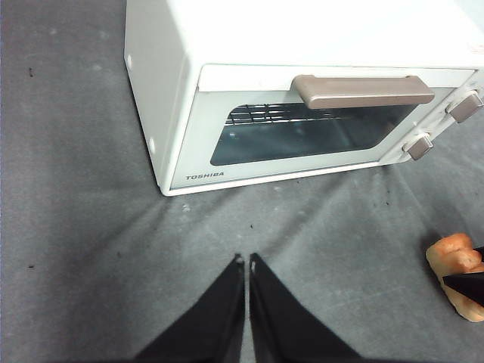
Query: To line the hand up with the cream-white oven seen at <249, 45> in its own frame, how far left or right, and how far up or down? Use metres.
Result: It's 0.001 metres right and 0.077 metres up.
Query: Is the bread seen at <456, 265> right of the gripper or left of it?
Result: Right, that's it.
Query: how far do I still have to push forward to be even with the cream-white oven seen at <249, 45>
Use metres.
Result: Approximately 0.135 metres.
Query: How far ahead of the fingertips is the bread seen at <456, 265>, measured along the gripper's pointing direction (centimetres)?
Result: Roughly 24.2 centimetres.
